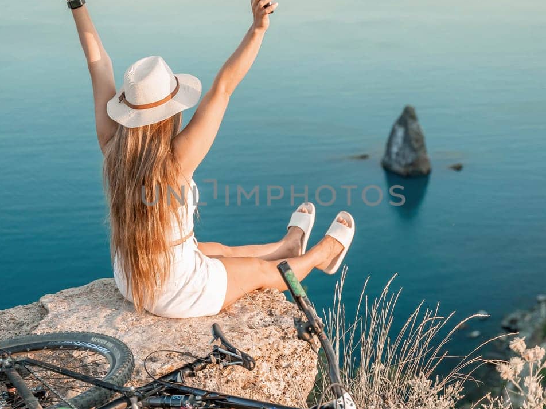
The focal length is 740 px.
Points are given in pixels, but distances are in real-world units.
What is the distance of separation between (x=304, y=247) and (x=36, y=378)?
2.43 meters

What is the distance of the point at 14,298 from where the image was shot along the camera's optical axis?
54540mm

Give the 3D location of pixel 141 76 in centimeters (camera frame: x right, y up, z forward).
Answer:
(-69, 68, 388)

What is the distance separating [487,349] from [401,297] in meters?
11.9

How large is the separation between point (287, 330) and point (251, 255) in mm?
890

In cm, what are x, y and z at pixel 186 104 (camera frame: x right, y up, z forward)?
(-46, 53, 391)

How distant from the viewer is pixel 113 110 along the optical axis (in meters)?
3.96

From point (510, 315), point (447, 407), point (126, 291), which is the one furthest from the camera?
point (510, 315)

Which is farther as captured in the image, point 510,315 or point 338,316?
point 510,315

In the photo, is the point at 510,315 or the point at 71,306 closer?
the point at 71,306

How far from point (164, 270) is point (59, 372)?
99cm

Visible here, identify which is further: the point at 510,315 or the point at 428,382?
the point at 510,315

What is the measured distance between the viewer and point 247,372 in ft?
13.8

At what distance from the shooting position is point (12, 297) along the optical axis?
181ft

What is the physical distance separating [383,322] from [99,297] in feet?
6.10

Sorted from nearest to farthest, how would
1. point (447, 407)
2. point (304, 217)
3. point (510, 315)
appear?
point (447, 407)
point (304, 217)
point (510, 315)

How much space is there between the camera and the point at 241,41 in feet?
13.2

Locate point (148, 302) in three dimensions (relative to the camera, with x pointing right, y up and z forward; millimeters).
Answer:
(-740, -582, 4407)

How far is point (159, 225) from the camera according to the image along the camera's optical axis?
162 inches

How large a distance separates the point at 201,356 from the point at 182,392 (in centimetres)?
108

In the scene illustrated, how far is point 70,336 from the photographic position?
12.8 feet

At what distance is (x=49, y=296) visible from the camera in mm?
4956

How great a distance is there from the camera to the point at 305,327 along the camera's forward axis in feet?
8.51
